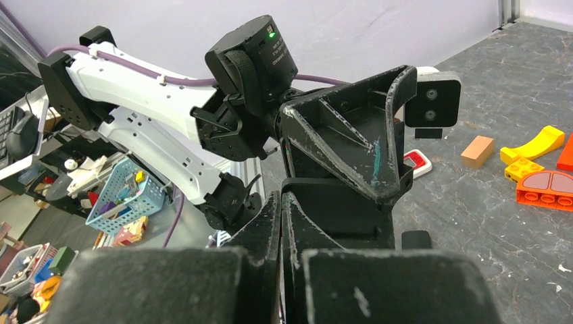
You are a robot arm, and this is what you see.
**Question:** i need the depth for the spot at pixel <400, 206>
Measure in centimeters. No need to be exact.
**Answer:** The spot at pixel <400, 206> sits about 48 centimeters away.

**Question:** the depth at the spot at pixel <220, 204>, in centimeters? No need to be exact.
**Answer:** The camera is 50 centimeters from the spot at pixel <220, 204>.

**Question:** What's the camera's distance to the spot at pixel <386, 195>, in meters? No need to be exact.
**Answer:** Around 0.12 meters.

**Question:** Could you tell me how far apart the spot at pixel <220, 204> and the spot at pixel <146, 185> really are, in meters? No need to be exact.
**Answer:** Best guess: 0.41 meters.

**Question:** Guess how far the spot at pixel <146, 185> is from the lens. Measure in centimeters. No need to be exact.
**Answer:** Somewhere near 80 centimeters.

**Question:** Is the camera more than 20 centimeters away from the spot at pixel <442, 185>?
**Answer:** yes

